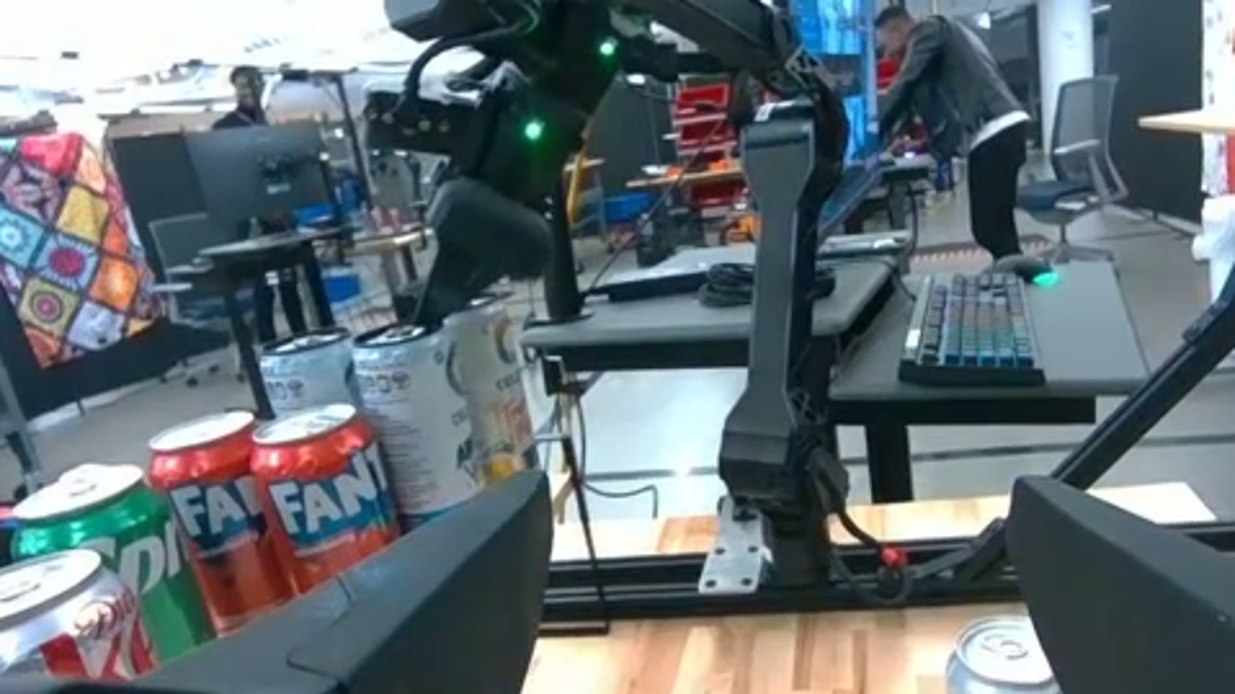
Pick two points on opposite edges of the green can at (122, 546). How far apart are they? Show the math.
Physical size ~ 9.4 cm
Edge pixels: (44, 490), (205, 606)
Size in the image = sqrt((205 - 44)**2 + (606 - 490)**2) = 198 px
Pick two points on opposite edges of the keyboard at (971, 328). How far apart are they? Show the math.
Physical size ~ 14.9 cm
Edge pixels: (908, 328), (1032, 328)
Size in the image = 1032 - 908 = 124 px
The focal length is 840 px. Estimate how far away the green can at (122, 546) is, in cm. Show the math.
Distance = focal length * physical size / size in the image = 840 * 9.4 / 198 = 39.9 cm
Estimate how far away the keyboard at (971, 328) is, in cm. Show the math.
Distance = focal length * physical size / size in the image = 840 * 14.9 / 124 = 100.9 cm
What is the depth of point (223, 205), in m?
3.636
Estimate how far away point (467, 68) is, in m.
0.447
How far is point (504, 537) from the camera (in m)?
0.087
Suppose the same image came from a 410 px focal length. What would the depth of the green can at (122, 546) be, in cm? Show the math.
Distance = focal length * physical size / size in the image = 410 * 9.4 / 198 = 19.5 cm
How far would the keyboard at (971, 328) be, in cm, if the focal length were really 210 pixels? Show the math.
Distance = focal length * physical size / size in the image = 210 * 14.9 / 124 = 25.2 cm
